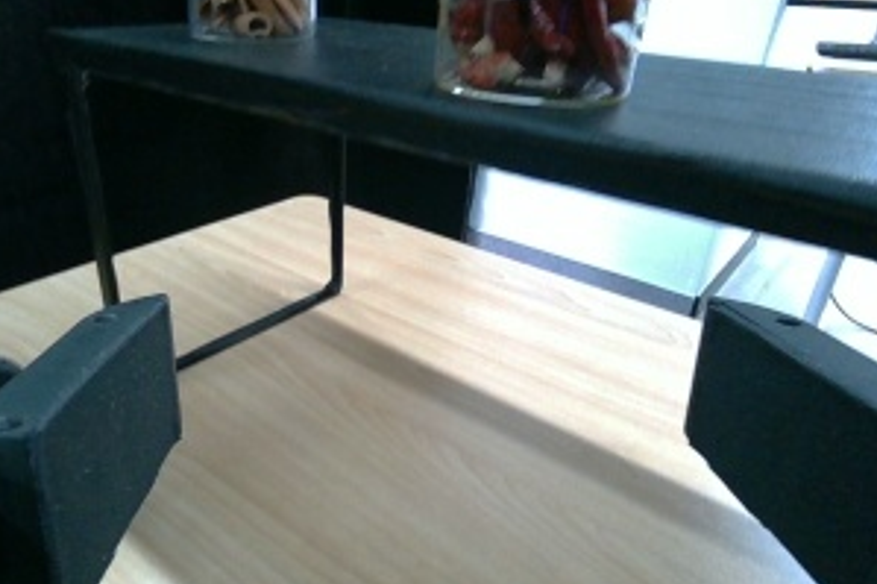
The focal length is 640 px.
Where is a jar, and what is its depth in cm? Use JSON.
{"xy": [544, 1], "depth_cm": 17.8}
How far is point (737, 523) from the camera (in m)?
0.33
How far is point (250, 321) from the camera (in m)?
0.50
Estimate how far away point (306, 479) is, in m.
0.35
